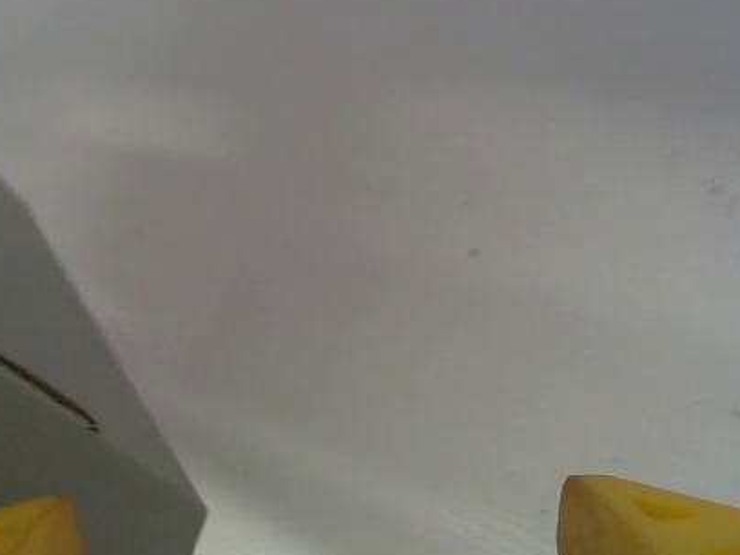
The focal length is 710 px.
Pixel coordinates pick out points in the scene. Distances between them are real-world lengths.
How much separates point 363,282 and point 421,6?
0.398 feet

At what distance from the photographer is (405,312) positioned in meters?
0.286

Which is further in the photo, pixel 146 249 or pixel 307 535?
pixel 146 249

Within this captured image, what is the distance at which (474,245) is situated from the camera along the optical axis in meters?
0.280

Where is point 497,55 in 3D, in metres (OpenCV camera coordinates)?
(0.051, -0.090, 0.287)

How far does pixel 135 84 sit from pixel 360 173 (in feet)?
0.475

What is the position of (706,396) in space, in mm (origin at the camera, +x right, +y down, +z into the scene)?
(109, 38, 243)

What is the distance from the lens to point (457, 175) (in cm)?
28.6

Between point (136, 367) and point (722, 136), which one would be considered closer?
point (722, 136)

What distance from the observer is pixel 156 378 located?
1.069 feet

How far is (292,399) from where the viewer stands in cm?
29.8

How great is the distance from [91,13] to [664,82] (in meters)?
0.300

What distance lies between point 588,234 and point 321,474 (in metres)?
0.139

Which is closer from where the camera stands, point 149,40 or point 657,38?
point 657,38

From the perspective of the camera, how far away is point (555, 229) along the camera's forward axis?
269mm

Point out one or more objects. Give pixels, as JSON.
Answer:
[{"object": "thin dark slit", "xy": [13, 367]}]

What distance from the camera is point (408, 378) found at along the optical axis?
282 mm

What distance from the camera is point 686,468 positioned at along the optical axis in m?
0.242
